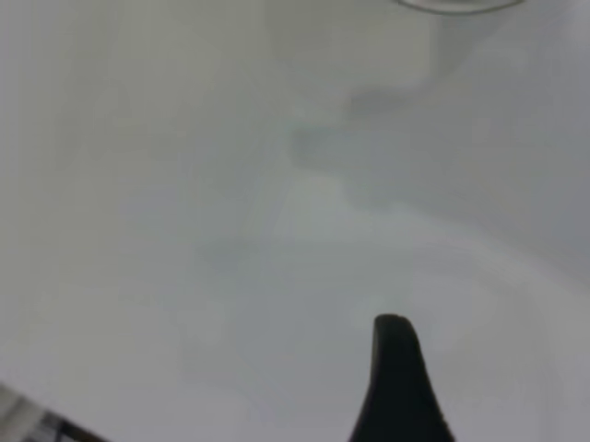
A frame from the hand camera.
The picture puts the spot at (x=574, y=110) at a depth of two hundred forty-five millimetres.
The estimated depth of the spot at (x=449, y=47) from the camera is two hundred forty-five millimetres.
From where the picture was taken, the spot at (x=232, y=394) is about three hundred seventy-four millimetres away.
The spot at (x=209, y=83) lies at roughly two hundred seventy-seven millimetres from the camera.
